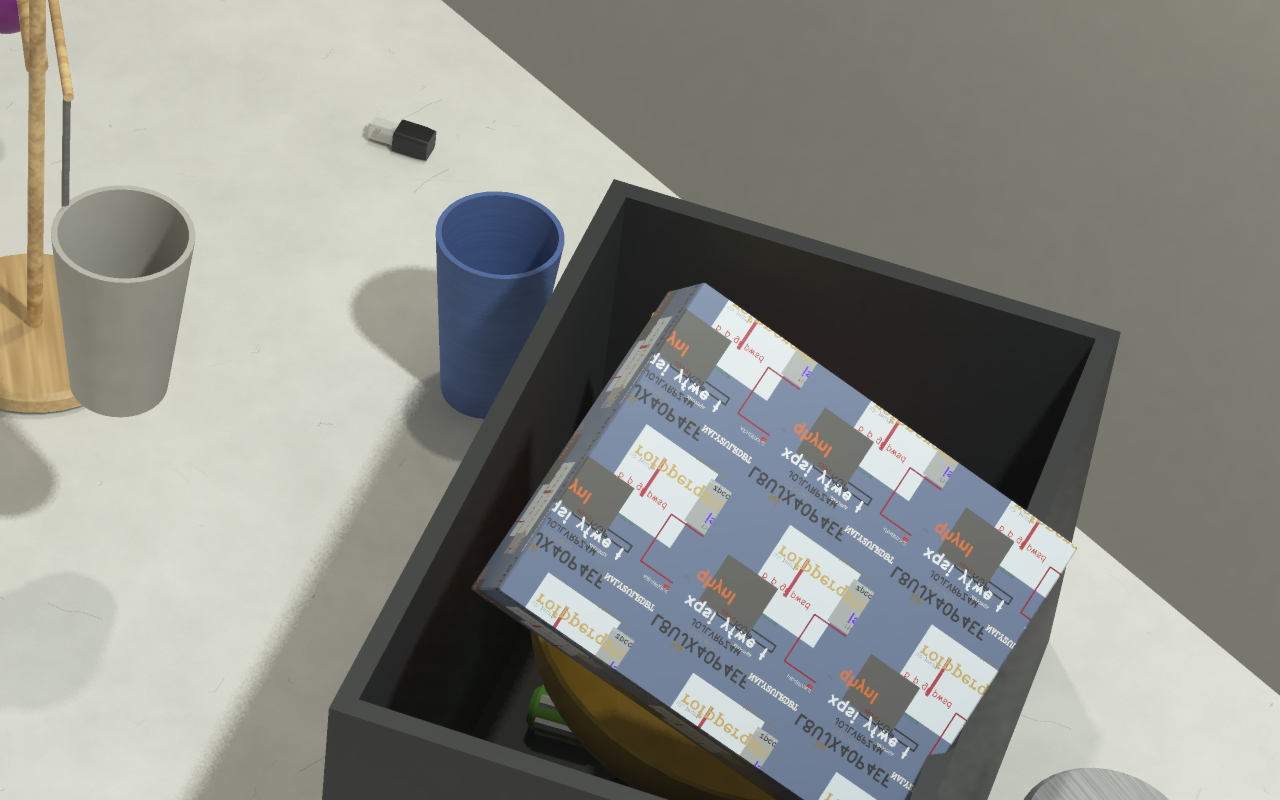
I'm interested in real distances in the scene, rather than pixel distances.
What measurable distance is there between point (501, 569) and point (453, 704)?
9.16 inches

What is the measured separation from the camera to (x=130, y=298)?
2213 millimetres

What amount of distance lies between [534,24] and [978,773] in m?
1.18

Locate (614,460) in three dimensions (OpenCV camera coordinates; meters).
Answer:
(-0.011, 0.026, 2.023)

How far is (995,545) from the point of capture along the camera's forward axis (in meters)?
2.06

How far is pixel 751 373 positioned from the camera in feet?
6.68

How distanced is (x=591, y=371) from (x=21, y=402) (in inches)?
12.50

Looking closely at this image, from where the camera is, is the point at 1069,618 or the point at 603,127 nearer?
the point at 1069,618

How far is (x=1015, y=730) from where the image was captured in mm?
2363

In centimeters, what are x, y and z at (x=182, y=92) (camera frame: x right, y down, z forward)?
(-25.9, -17.4, 264.9)

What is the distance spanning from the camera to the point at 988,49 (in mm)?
2916

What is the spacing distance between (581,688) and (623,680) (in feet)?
0.47

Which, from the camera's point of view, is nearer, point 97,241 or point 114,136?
point 97,241

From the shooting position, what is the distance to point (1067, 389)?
2.28 metres

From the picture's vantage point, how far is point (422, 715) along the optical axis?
2187 millimetres

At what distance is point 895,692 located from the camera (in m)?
2.05

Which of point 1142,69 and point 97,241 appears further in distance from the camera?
point 1142,69

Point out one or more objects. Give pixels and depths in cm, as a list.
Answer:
- plug (404, 137): 262.0 cm
